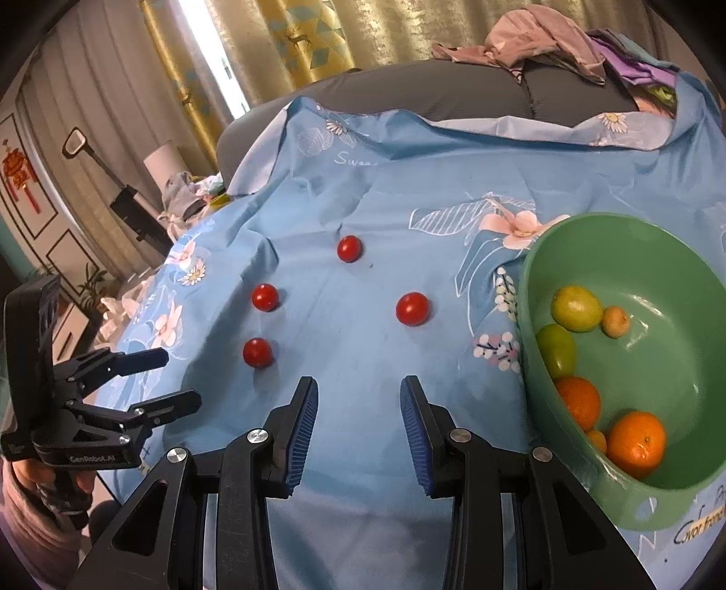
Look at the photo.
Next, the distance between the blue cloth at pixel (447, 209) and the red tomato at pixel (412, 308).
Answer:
131 millimetres.
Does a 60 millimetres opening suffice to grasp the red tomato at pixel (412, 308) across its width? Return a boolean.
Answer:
True
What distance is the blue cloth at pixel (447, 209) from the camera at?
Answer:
279 millimetres.
